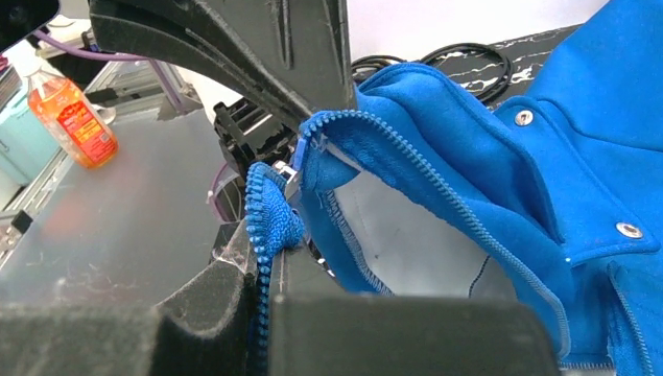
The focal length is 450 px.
**Question:** How far does the point at (282, 228) lie from the point of view of this shot? Reply in plain English.
**Answer:** The photo places the point at (282, 228) at a depth of 10.9 cm.

**Question:** Find the depth of the point at (656, 139). Reply in plain English.
**Answer:** The point at (656, 139) has a depth from the camera of 39.3 cm.

**Question:** What's the distance from my viewpoint to the point at (223, 39)? Reply in plain English.
**Answer:** The depth of the point at (223, 39) is 16.4 cm.

